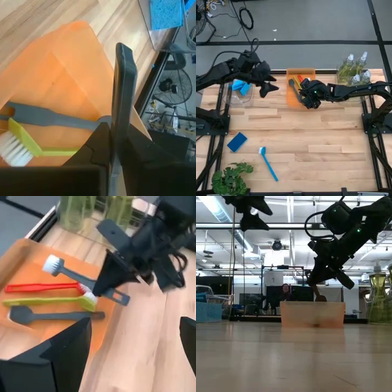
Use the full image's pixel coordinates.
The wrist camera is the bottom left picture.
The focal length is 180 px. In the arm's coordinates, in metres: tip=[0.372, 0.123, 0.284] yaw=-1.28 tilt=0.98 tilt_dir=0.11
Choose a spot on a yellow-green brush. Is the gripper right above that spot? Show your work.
Yellow-green brush: at (48, 300)
Where the gripper would land: (88, 388)
Offset right in the picture ≈ -0.109 m
Offset up in the picture ≈ 0.167 m
Picture right, in the arm's axes = (cos(yaw), sin(yaw)) = (cos(-1.28), sin(-1.28)) = (0.287, -0.958)
Picture up, in the arm's axes = (-sin(yaw), cos(yaw)) = (0.958, 0.287)
Move = offset right · picture right + offset up · picture up = -0.109 · (0.287, -0.958) + 0.167 · (0.958, 0.287) = (0.129, 0.152) m
Target = tip + move = (0.372, 0.123) + (0.129, 0.152) = (0.501, 0.275) m
Length of the move = √(0.129² + 0.152²) = 0.199 m
Lined up (within 0.02 m)? 0.199 ≥ 0.02, so no
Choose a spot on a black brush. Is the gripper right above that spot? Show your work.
Black brush: at (48, 316)
Where the gripper would land: (88, 388)
Offset right in the picture ≈ -0.101 m
Offset up in the picture ≈ 0.133 m
Picture right, in the arm's axes = (cos(yaw), sin(yaw)) = (cos(-1.28), sin(-1.28)) = (0.287, -0.958)
Picture up, in the arm's axes = (-sin(yaw), cos(yaw)) = (0.958, 0.287)
Move = offset right · picture right + offset up · picture up = -0.101 · (0.287, -0.958) + 0.133 · (0.958, 0.287) = (0.098, 0.135) m
Target = tip + move = (0.372, 0.123) + (0.098, 0.135) = (0.470, 0.258) m
Length of the move = √(0.098² + 0.135²) = 0.167 m
Lined up (within 0.02 m)? 0.167 ≥ 0.02, so no
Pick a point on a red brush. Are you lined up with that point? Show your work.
Red brush: at (41, 287)
Where the gripper would land: (88, 388)
Offset right in the picture ≈ -0.132 m
Offset up in the picture ≈ 0.198 m
Picture right, in the arm's axes = (cos(yaw), sin(yaw)) = (cos(-1.28), sin(-1.28)) = (0.287, -0.958)
Picture up, in the arm's axes = (-sin(yaw), cos(yaw)) = (0.958, 0.287)
Move = offset right · picture right + offset up · picture up = -0.132 · (0.287, -0.958) + 0.198 · (0.958, 0.287) = (0.152, 0.183) m
Target = tip + move = (0.372, 0.123) + (0.152, 0.183) = (0.524, 0.306) m
Length of the move = √(0.152² + 0.183²) = 0.238 m
Lined up (within 0.02 m)? 0.238 ≥ 0.02, so no
